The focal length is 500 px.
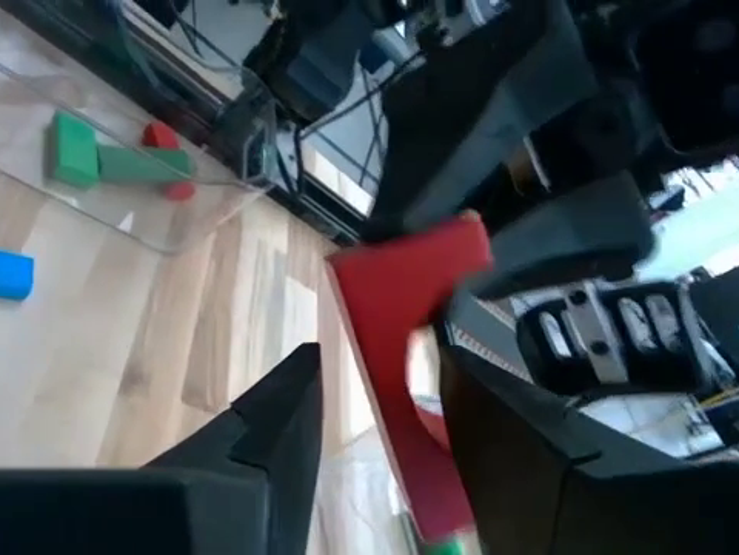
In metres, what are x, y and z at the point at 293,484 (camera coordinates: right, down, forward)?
(-0.012, 0.032, 0.075)

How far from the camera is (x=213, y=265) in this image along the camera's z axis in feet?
1.437

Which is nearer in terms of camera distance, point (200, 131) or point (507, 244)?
point (507, 244)

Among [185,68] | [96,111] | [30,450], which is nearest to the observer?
[30,450]

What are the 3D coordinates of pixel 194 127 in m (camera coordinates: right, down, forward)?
(-0.183, -0.157, 0.511)

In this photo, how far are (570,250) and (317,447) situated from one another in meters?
0.087

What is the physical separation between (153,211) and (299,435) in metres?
0.375

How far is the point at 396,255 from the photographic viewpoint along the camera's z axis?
0.098m

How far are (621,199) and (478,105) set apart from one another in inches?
1.93

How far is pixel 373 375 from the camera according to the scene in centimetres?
9.7

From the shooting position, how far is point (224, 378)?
37.9cm

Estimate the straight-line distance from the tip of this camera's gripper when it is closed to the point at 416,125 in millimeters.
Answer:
70

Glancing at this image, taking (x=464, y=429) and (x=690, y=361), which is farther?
(x=690, y=361)

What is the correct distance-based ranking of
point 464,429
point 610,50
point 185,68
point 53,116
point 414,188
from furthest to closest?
point 185,68, point 53,116, point 610,50, point 414,188, point 464,429

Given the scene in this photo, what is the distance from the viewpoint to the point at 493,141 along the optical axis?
0.122 metres

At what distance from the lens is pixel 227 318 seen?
41.7 centimetres

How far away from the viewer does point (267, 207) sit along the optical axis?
559 mm

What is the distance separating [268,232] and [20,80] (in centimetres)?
25.4

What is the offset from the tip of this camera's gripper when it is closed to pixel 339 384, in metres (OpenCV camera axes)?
(-0.034, 0.086, 0.377)

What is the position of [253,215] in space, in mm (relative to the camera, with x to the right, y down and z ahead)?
(-126, -67, 532)

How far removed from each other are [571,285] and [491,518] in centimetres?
10.2

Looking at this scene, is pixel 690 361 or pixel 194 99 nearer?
pixel 690 361

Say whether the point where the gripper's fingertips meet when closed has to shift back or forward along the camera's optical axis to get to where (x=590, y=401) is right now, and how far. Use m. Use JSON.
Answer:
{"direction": "forward", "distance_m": 0.072}

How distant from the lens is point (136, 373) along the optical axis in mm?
323

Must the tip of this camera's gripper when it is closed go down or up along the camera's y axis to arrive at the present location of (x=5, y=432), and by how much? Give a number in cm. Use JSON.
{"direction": "down", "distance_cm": 6.2}

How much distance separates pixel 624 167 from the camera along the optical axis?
15.5 centimetres

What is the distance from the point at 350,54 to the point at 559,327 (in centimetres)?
37.2
